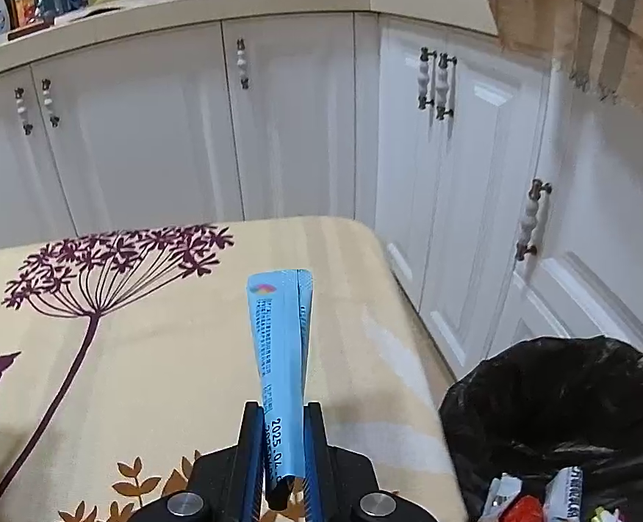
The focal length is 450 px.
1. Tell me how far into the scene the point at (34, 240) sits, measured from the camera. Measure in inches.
39.9
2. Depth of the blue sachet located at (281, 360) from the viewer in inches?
4.9
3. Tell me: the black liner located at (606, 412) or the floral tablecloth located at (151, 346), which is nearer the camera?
floral tablecloth
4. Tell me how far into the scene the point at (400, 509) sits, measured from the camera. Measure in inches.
2.9
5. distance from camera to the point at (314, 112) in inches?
40.9
